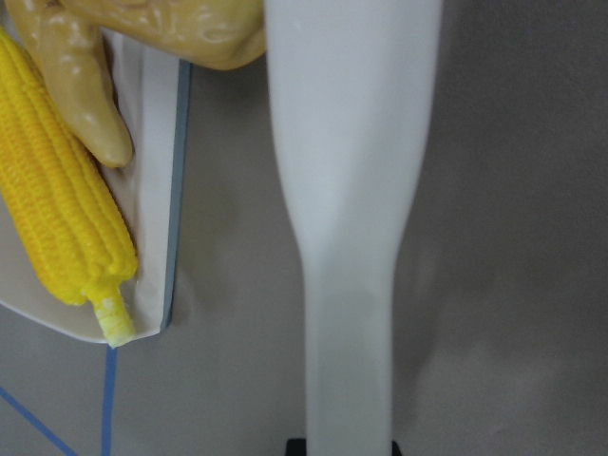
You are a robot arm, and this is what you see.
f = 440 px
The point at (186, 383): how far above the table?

It's 0.0 cm up.

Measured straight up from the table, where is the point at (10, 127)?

It's 4.1 cm up.

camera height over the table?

The camera is at 16.5 cm.

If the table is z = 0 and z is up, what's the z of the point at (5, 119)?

It's 4.2 cm up.

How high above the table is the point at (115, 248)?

It's 2.6 cm up.

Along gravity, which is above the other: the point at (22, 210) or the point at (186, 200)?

It's the point at (22, 210).

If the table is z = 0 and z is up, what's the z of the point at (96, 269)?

It's 3.7 cm up.

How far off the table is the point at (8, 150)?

It's 4.5 cm up.

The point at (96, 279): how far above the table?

It's 3.8 cm up.

